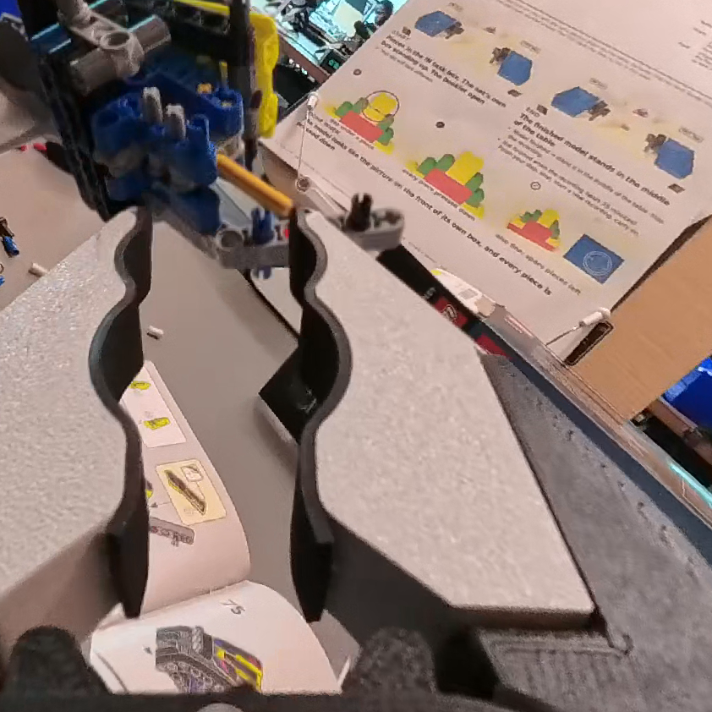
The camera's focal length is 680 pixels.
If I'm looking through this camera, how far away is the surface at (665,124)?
~53.0 cm

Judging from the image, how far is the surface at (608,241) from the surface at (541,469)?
~46.3 cm

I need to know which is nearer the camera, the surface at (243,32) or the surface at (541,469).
the surface at (541,469)

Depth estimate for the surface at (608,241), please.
~51.1 cm

